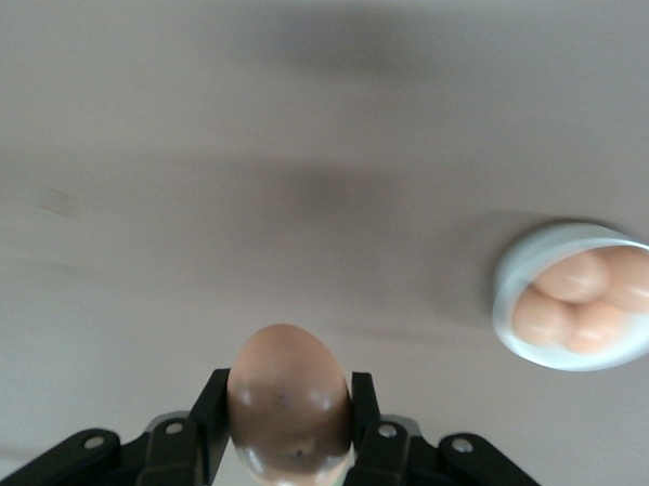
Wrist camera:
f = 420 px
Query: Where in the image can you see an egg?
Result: <287, 406>
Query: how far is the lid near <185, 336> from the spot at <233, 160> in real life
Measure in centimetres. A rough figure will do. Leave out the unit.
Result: not in the image
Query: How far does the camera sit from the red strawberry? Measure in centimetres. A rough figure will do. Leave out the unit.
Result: not in the image
